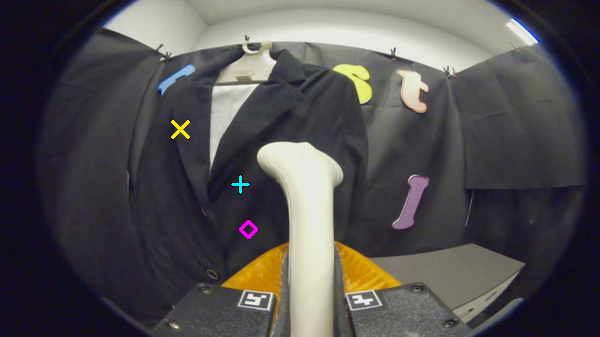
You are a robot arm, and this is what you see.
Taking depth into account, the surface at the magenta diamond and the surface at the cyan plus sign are 8 centimeters apart.
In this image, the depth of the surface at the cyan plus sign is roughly 26 centimeters.
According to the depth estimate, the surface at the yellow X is 26 centimeters from the camera.
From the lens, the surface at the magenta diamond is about 25 centimeters away.
